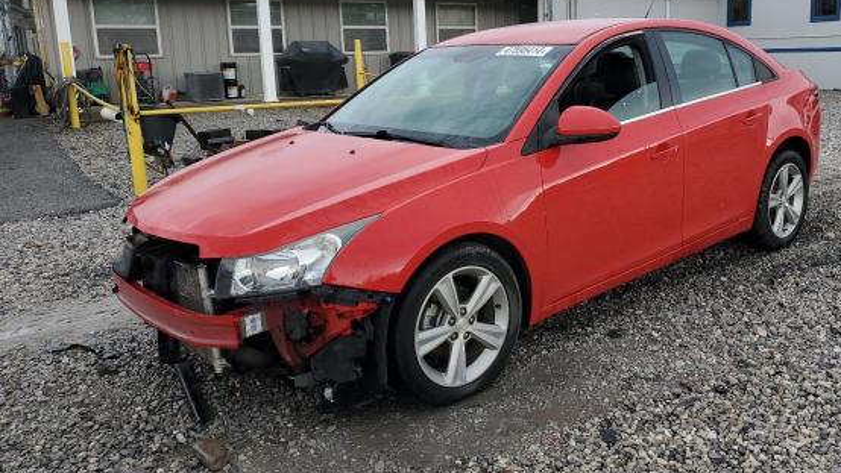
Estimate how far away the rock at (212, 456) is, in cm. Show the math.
Endpoints: (211, 436), (211, 471)
True span ≈ 14.4 cm
Apparent span = 471 − 436 = 35 px
Focal length ≈ 780 px
Distance from the camera = focal length × true span / apparent span = 780 × 14.4 / 35 = 320.9 cm
